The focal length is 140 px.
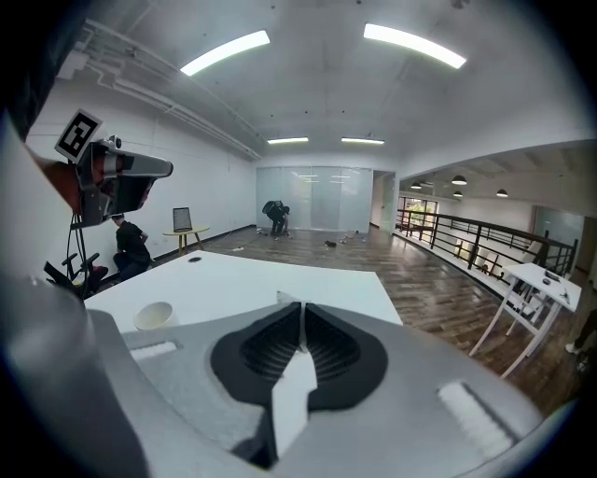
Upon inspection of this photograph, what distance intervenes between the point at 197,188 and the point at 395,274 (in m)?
4.148

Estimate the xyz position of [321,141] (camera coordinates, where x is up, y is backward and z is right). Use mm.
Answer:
(3153, -4129, 577)

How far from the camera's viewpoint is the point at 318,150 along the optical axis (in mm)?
4218

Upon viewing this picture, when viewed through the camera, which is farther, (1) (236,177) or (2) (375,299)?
(1) (236,177)

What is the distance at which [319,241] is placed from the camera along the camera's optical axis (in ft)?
11.564

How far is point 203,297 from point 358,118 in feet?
15.406

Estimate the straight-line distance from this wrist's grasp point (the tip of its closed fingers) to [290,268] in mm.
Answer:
428

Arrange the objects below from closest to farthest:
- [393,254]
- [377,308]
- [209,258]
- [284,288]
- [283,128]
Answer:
[377,308] < [284,288] < [209,258] < [393,254] < [283,128]

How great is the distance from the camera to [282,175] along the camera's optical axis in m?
4.572

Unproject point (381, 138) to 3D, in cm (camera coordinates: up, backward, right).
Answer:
(322.5, -373.8, 255.2)

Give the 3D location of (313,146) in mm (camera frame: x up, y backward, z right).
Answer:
(3008, -4200, 333)

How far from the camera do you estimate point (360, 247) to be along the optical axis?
3.056 m

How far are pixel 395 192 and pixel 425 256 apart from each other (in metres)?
2.523

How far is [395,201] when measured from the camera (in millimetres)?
4201

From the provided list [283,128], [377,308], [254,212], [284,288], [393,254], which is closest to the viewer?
[377,308]

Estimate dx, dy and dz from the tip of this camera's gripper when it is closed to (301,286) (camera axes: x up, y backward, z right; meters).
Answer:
(-0.095, -0.310, 0.001)

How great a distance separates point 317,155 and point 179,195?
400.9cm

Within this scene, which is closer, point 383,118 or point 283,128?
point 383,118

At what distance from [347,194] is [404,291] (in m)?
3.640

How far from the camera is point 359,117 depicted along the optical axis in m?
2.999

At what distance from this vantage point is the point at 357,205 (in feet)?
14.667

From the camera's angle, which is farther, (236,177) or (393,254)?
(236,177)

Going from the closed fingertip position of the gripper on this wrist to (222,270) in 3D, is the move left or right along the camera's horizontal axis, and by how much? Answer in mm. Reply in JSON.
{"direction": "left", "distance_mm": 290}

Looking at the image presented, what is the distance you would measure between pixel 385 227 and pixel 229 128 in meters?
5.939

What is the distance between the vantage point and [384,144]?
150.19 inches

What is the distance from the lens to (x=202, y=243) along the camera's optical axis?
9.650 feet

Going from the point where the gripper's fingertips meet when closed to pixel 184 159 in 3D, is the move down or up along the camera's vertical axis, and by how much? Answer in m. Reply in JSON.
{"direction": "up", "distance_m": 1.627}
